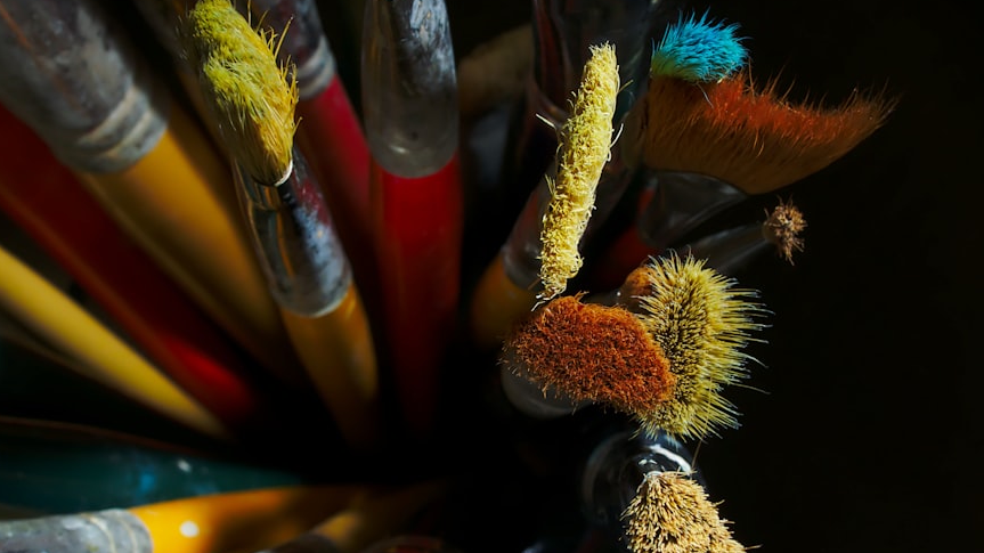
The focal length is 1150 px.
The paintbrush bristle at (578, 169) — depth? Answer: 137 mm
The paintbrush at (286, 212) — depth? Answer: 160 mm
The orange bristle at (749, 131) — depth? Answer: 146 mm
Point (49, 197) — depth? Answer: 187 mm
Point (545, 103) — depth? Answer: 172 mm
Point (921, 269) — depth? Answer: 182 mm
